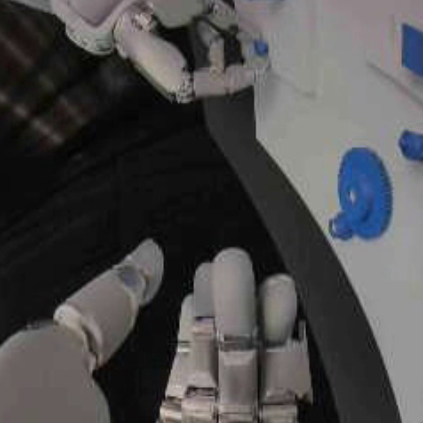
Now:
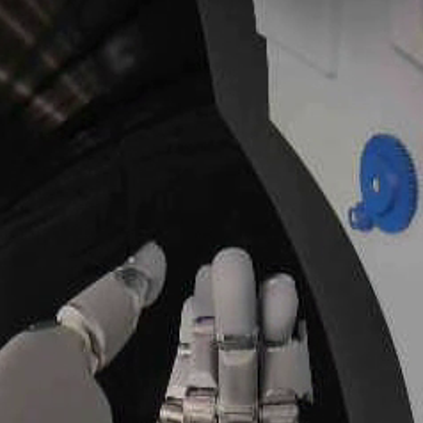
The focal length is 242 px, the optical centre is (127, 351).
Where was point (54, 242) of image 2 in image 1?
[52, 261]
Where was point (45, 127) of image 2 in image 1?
[43, 148]
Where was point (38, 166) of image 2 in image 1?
[36, 186]
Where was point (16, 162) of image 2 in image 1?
[15, 182]
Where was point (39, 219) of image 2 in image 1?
[38, 238]
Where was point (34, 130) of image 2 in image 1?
[32, 151]
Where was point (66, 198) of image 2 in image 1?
[64, 217]
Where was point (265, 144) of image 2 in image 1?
[253, 161]
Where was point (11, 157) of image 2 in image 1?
[10, 177]
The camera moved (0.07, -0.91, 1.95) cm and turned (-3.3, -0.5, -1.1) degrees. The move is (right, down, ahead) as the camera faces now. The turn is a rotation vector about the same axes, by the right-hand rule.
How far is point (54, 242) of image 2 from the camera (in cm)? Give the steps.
In image 1: (52, 261)
Lens distortion: too large to triangulate
Depth: about 105.0 cm
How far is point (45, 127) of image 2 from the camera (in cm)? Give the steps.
In image 1: (43, 148)
Lens distortion: too large to triangulate
Depth: about 100.8 cm
